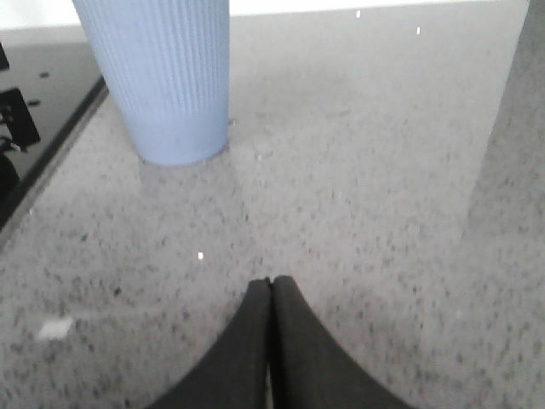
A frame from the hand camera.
Question: The pale blue cup @ (162, 50) is to the right of the end effector, true?
Answer: No.

Question: Tell me the distance between the camera and the pale blue cup @ (162, 50). Use inches. Just the number.
Answer: 7.7

